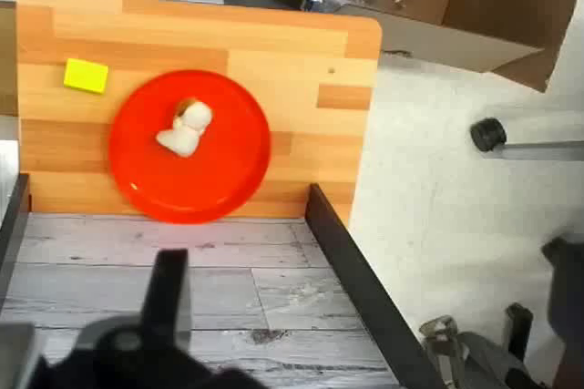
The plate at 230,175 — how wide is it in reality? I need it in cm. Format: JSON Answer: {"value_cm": 18.1}
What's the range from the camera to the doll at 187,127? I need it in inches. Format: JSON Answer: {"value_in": 28.5}
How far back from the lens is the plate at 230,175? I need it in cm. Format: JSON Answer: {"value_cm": 78.2}
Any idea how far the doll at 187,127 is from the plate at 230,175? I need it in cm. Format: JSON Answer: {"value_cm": 8.8}
